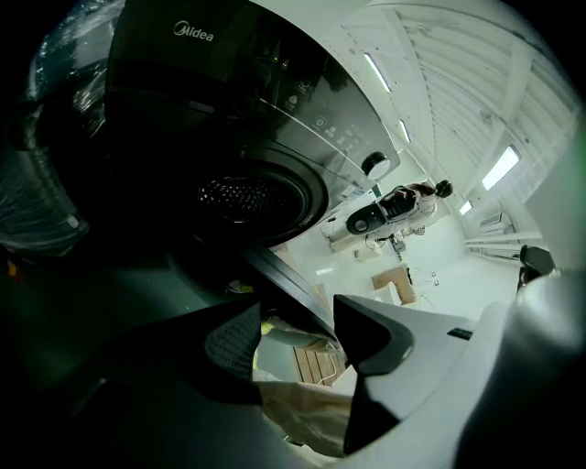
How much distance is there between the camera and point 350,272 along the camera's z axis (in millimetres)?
2072

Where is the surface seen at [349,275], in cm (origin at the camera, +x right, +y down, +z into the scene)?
(85.9, 67.2, 202.9)

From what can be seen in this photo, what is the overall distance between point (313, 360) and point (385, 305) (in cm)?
122.2

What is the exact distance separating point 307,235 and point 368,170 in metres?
1.481

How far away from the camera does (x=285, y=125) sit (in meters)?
0.159

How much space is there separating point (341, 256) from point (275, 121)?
214.6cm

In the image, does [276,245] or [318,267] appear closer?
[276,245]

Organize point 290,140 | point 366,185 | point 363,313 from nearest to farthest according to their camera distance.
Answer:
point 363,313, point 290,140, point 366,185

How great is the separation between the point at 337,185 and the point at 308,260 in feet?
4.349

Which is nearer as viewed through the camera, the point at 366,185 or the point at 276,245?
the point at 366,185

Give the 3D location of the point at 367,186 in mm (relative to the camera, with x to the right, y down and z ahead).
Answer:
(211, -132, 362)

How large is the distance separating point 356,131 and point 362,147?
42 mm

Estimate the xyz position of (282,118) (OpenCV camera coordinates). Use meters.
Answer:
(-0.015, -0.148, 0.150)

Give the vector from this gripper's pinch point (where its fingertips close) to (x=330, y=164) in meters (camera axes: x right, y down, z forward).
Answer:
(0.063, -0.185, 0.138)

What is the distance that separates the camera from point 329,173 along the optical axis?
271 mm

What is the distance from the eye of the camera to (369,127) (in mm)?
185

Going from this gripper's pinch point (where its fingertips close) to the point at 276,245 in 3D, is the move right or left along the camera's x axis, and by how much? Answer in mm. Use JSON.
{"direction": "left", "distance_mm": 87}

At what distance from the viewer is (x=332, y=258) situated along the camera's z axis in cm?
191.5

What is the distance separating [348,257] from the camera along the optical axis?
221.5 cm

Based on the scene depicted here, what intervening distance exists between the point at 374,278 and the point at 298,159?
2.882 metres

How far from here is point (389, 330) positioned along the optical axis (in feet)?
0.147

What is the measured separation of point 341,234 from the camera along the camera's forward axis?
1.958 metres

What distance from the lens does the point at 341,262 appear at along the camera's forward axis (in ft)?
6.609

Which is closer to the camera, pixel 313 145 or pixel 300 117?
pixel 300 117

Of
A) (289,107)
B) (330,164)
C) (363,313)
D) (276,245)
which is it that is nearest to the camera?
(363,313)

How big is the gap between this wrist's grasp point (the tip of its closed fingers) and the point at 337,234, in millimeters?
2002

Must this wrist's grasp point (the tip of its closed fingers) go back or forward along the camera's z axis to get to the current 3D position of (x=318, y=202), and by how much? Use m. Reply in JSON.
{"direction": "forward", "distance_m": 0.275}
